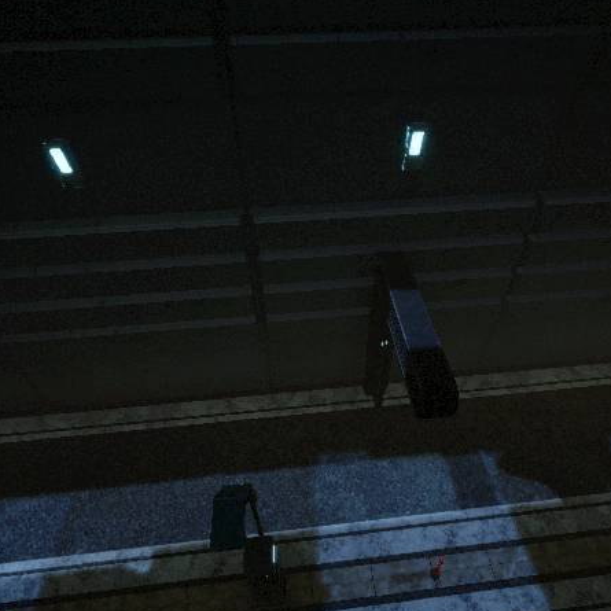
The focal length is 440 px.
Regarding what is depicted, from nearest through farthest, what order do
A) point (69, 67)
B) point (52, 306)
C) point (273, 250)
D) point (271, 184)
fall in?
point (69, 67), point (271, 184), point (273, 250), point (52, 306)

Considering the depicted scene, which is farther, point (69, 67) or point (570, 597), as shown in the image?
point (570, 597)

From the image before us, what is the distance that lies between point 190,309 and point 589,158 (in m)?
8.85

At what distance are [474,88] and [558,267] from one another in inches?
200

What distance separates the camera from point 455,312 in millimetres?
10750

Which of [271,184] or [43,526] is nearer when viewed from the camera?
[271,184]

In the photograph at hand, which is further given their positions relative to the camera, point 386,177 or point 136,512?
point 136,512

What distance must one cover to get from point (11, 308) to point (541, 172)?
446 inches

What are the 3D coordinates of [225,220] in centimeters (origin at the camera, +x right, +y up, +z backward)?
(-153, 167, -845)

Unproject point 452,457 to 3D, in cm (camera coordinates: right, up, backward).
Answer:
(368, -376, -1119)

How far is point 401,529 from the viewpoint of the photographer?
10.1 metres

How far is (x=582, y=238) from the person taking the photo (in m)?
9.35

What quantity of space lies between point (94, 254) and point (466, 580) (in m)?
9.98

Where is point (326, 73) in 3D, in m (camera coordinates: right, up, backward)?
(0.32, 3.63, -6.56)

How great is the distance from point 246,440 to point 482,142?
897 cm

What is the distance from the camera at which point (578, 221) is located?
9.00 metres

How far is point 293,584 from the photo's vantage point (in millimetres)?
9509

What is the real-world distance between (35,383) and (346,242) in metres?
8.87

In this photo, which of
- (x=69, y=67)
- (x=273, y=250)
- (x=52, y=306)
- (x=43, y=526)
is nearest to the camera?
(x=69, y=67)

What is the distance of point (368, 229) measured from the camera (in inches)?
345

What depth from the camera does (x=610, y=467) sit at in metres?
10.9

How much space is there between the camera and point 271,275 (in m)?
9.45

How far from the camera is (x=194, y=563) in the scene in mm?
9884
